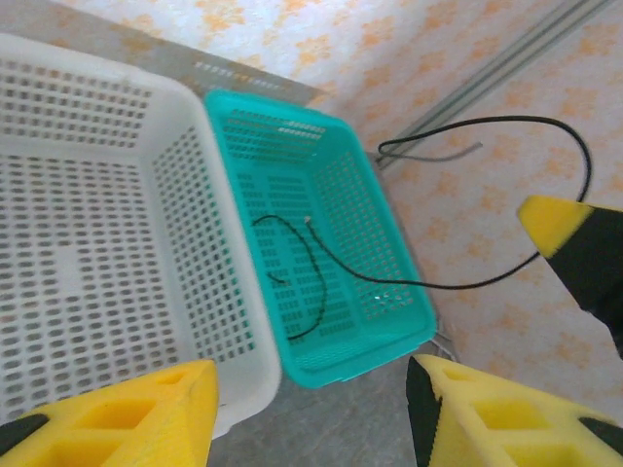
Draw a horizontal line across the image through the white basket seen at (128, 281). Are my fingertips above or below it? below
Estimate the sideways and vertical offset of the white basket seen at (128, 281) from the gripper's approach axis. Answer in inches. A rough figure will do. left by 7, then down by 6
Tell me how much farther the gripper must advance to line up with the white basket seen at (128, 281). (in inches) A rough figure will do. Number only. 10
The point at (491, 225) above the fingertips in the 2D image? yes
